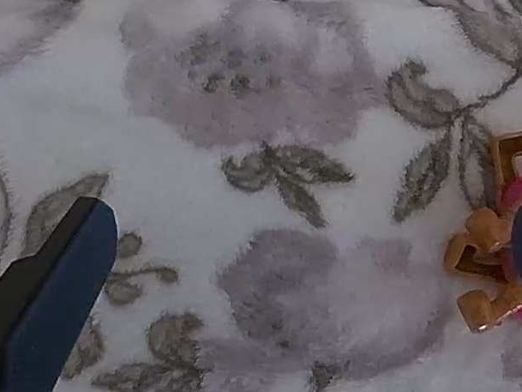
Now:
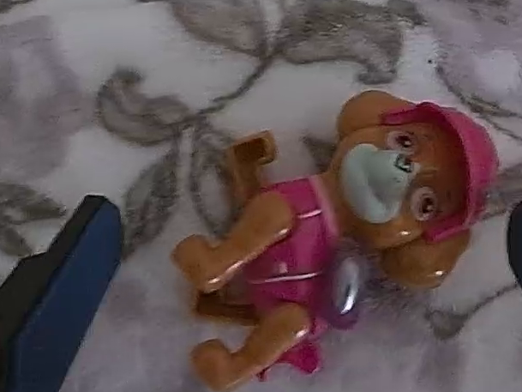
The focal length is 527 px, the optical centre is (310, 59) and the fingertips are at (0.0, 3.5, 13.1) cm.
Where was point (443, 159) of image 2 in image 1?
out of view
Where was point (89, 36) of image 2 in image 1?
[385, 27]
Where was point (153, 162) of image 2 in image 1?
[432, 143]
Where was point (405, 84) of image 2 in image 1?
out of view
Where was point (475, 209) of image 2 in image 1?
out of view
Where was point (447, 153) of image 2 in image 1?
out of view
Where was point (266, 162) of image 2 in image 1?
[519, 155]
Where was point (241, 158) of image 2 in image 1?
[503, 149]
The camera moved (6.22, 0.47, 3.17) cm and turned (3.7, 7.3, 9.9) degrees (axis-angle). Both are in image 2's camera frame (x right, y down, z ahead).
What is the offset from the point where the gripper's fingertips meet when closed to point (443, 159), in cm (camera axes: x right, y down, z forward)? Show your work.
Match in image 1: out of view, so can't triangulate
Depth ≈ 11.5 cm
Right of the camera ≈ 3.0 cm
Down from the camera ≈ 2.3 cm
Offset = (right, down, depth) - fingertips = (3.0, 2.3, 11.5) - (0.0, 3.5, 13.1) = (3.0, -1.2, -1.6) cm
Would closing now pinch that exact spot? maybe
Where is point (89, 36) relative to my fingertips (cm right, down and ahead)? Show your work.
Match in image 1: (385, 27)
Lens distortion: noticeable, but triangulation still works here
With the camera's turn undone = (385, 27) rotated by (-3.7, -7.3, -9.9) degrees = (314, 55)
Disparity in x = 314 - 89 = 225 px
Pixels from centre = 314 - 310 = 4 px
Depth = (focal length * move right - pixels from centre * move ahead) / disparity = (527 * 6.22 - 4 * 3.17) / 225 = (3277.94 - 12.68) / 225 = 3265.26 / 225 = 14.5 cm
Right of the camera ≈ -6.5 cm
Down from the camera ≈ -0.7 cm
Offset = (right, down, depth) - fingertips = (-6.5, -0.7, 14.5) - (0.0, 3.5, 13.1) = (-6.5, -4.2, 1.4) cm
Would closing now pinch that exact spot? no
